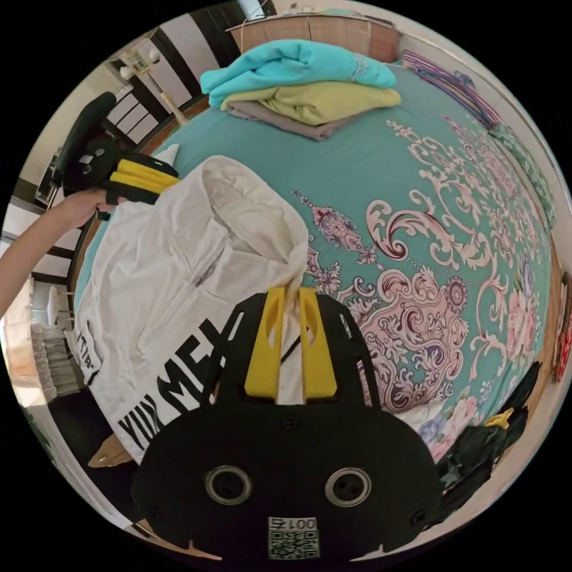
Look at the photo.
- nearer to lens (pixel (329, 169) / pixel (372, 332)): pixel (372, 332)
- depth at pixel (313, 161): 21.6 cm
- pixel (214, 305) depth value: 20.2 cm
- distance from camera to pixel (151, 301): 21.3 cm
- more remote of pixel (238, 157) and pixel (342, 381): pixel (238, 157)
